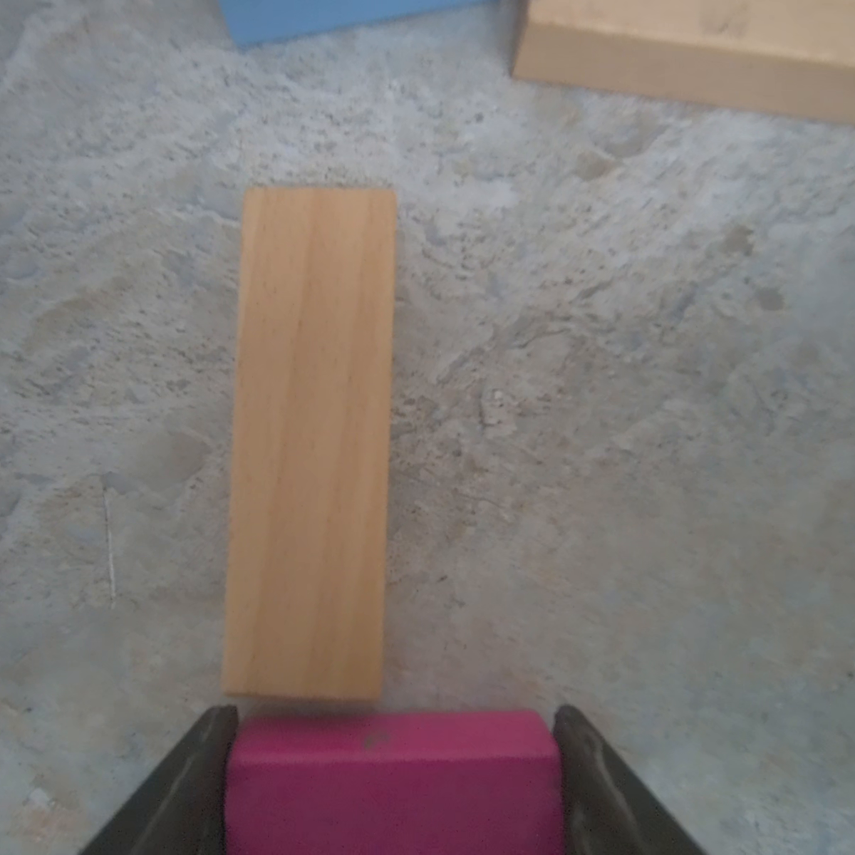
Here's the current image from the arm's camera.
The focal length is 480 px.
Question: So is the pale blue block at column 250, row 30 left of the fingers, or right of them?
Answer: Left

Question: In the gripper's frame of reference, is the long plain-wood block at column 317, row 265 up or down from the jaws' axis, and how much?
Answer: Up: 7.7 centimeters

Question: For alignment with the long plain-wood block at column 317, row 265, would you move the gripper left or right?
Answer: Left

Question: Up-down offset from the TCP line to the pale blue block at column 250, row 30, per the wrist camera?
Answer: Up: 11.8 centimeters

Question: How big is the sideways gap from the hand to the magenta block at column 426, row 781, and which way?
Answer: Right: 0.6 centimeters

